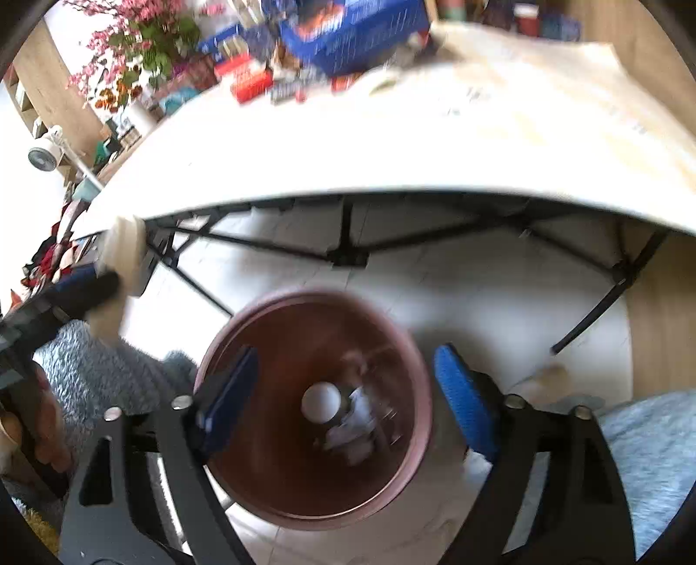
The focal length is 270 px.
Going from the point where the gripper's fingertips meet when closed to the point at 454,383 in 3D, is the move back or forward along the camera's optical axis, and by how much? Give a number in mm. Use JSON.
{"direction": "back", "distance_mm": 37}

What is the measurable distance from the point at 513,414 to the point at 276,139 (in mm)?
219

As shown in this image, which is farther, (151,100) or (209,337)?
(151,100)

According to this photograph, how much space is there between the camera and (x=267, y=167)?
0.161m

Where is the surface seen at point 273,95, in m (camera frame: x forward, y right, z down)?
(0.224, -0.078, -0.191)

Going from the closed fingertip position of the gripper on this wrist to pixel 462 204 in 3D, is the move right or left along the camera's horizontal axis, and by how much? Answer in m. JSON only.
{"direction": "right", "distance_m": 0.053}

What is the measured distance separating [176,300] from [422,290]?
859mm

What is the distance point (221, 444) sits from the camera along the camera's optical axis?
7.0cm

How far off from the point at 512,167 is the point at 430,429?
199 mm

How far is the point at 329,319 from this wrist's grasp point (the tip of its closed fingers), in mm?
196

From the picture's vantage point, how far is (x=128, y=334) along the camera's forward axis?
0.868m

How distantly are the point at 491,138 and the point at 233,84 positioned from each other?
331mm

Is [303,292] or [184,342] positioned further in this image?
[184,342]

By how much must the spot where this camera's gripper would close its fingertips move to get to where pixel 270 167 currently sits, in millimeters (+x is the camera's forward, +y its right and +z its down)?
(31, -52, -110)

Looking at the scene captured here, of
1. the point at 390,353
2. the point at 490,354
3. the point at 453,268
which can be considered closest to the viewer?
the point at 390,353

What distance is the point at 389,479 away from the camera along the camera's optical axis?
0.193 meters

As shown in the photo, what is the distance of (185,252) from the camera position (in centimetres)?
99.0

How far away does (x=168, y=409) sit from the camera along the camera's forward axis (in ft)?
0.216

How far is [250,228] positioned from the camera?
3.013 ft

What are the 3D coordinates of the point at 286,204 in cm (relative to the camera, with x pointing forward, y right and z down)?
(14.8, -3.6, -4.3)

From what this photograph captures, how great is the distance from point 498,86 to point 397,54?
0.104 meters

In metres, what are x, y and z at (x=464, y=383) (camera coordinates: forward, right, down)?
(0.085, 0.042, 0.038)

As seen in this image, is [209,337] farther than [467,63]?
Yes

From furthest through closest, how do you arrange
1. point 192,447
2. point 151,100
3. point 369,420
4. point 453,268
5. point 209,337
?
point 151,100, point 209,337, point 453,268, point 369,420, point 192,447

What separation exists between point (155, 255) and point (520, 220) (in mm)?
604

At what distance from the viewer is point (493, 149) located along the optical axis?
0.385 feet

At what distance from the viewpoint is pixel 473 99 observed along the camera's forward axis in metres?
0.152
